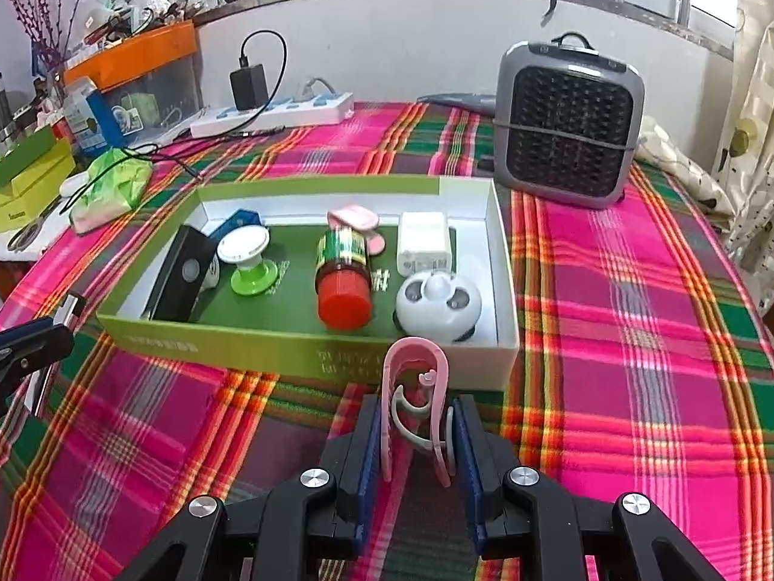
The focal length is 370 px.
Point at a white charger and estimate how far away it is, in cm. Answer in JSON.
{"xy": [426, 241], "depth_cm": 22.0}
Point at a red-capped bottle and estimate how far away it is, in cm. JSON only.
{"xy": [344, 271], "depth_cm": 18.8}
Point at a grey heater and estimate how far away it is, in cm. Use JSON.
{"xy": [567, 126], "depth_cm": 23.8}
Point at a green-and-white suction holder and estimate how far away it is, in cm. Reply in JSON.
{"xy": [248, 259], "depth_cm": 19.7}
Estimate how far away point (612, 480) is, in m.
0.140
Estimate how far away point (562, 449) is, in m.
0.152
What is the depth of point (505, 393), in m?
0.173
